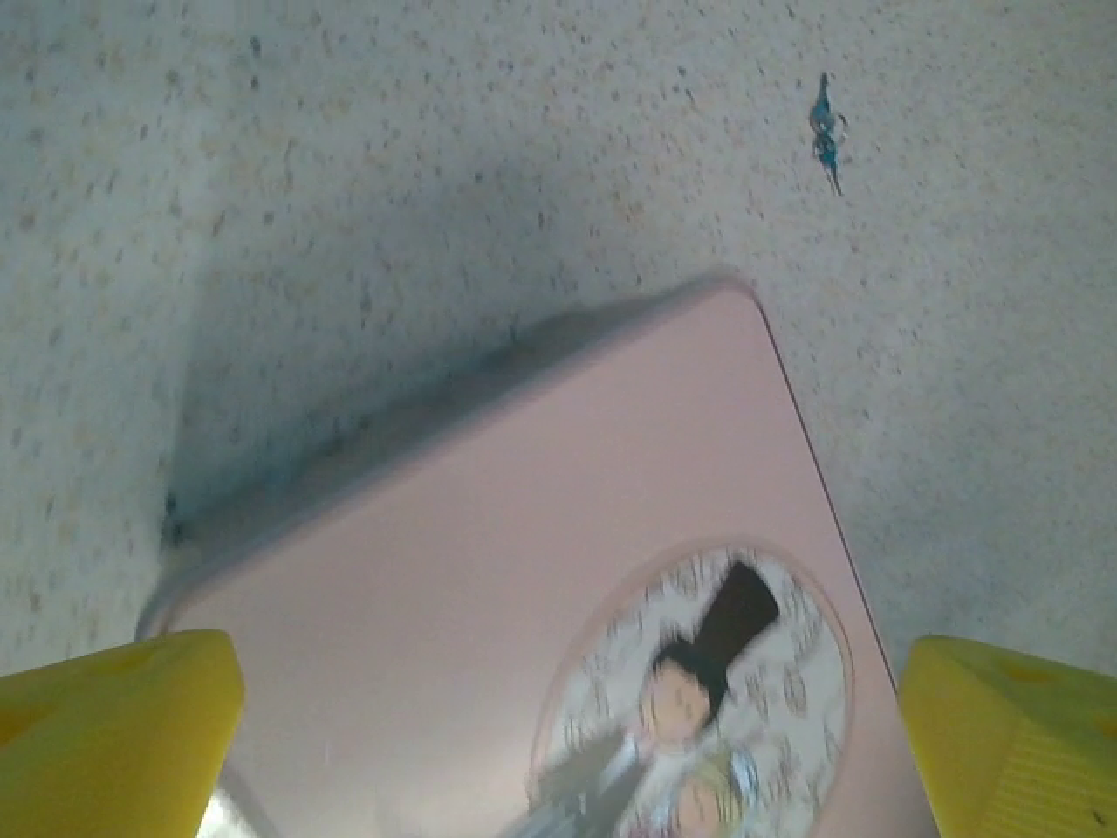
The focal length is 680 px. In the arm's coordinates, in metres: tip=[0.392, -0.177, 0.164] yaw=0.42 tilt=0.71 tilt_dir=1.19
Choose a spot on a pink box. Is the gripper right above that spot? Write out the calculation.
Pink box: pixel (507, 559)
Going straight down, the gripper lands at: (413, 572)
Offset right in the picture ≈ 0.022 m
Offset up in the picture ≈ 0.001 m
Picture right, in the arm's axes = (cos(yaw), sin(yaw)) = (cos(0.42), sin(0.42)) = (0.913, 0.408)
Picture up, in the arm's axes = (-sin(yaw), cos(yaw)) = (-0.408, 0.913)
Move = offset right × picture right + offset up × picture up = 0.022 × (0.913, 0.408) + 0.001 × (-0.408, 0.913) = (0.020, 0.010) m
Target = tip + move = (0.392, -0.177) + (0.020, 0.010) = (0.412, -0.167) m
Distance to move = √(0.020² + 0.010²) = 0.022 m
Lined up (within 0.02 m)? 0.022 ≥ 0.02, so no
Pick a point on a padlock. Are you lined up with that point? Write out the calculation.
Padlock: pixel (824, 144)
Going straight down, the gripper lands at: (413, 572)
Offset right in the picture ≈ 0.232 m
Offset up in the picture ≈ 0.169 m
Picture right, in the arm's axes = (cos(yaw), sin(yaw)) = (cos(0.42), sin(0.42)) = (0.913, 0.408)
Picture up, in the arm's axes = (-sin(yaw), cos(yaw)) = (-0.408, 0.913)
Move = offset right × picture right + offset up × picture up = 0.232 × (0.913, 0.408) + 0.169 × (-0.408, 0.913) = (0.143, 0.249) m
Target = tip + move = (0.392, -0.177) + (0.143, 0.249) = (0.535, 0.072) m
Distance to move = √(0.143² + 0.249²) = 0.287 m
Lined up (within 0.02 m)? 0.287 ≥ 0.02, so no
